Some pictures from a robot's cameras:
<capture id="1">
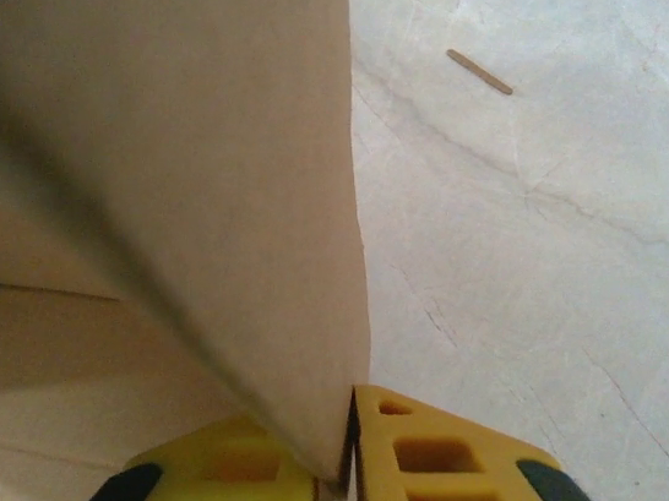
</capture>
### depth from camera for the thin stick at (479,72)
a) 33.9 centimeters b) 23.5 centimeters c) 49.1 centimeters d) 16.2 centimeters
b

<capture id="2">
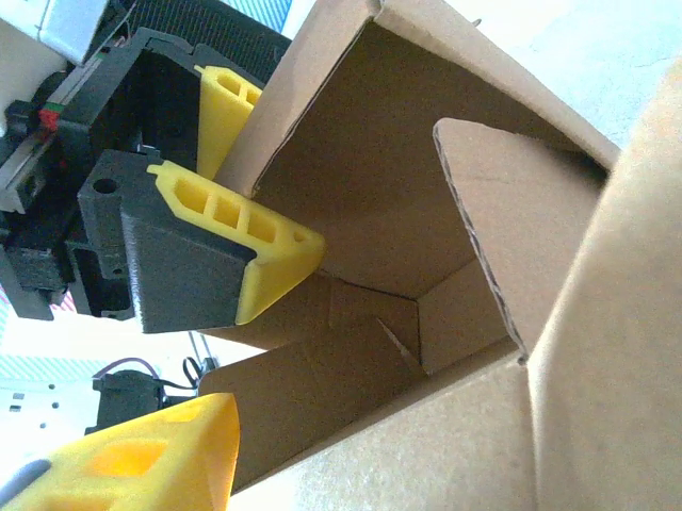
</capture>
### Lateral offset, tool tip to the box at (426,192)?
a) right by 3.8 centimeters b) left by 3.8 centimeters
a

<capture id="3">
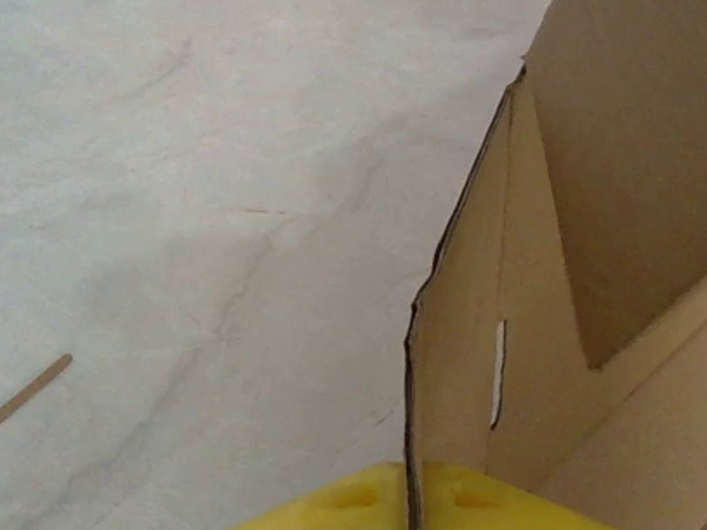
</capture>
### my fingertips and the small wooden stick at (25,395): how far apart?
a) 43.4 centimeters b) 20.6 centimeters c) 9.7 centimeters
b

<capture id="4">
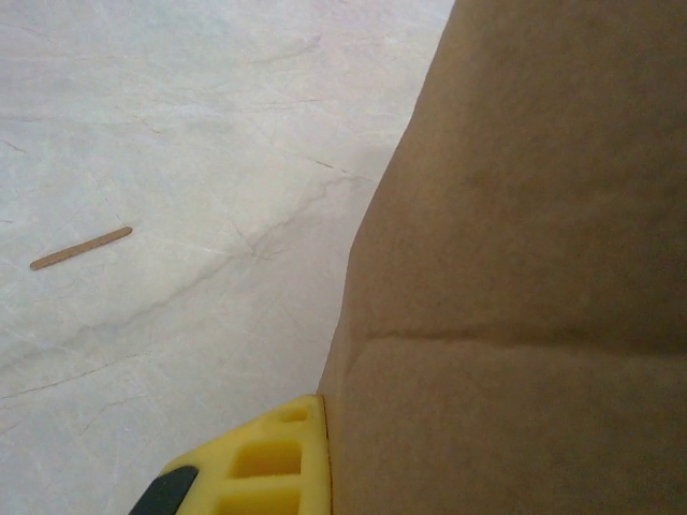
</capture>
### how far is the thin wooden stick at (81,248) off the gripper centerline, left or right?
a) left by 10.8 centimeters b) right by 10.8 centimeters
a

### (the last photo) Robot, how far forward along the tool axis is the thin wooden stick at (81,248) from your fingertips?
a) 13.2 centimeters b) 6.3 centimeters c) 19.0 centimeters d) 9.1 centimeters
d

